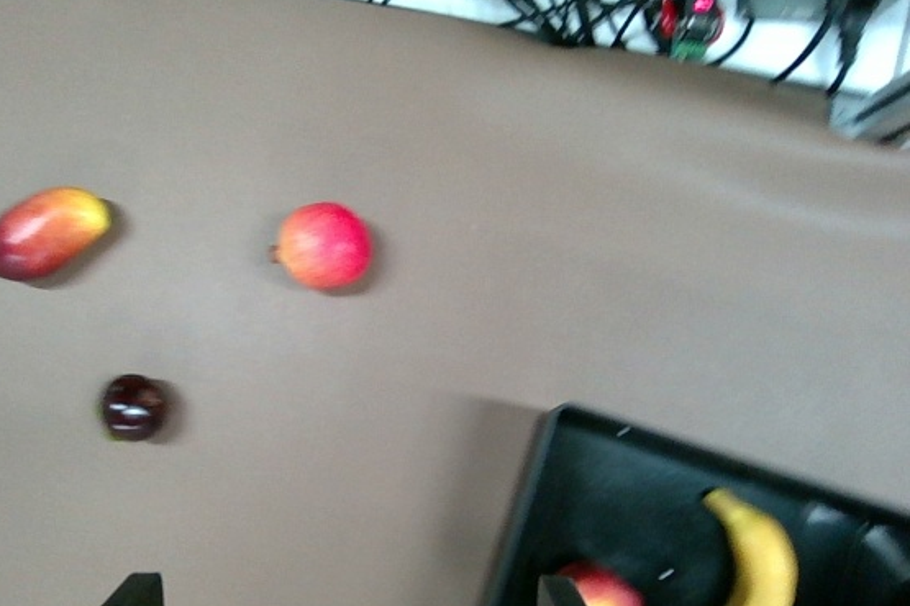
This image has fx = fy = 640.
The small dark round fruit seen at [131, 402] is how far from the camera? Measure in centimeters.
approx. 55.4 centimeters
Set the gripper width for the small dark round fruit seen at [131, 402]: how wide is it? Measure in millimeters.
approx. 55 millimeters
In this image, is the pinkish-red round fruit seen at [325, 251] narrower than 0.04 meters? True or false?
false
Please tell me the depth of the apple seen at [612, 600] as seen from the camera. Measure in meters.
approx. 0.508 meters
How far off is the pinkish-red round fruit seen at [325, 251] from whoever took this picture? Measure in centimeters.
approx. 52.4 centimeters
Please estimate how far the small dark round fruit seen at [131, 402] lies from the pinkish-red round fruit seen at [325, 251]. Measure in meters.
approx. 0.216 meters
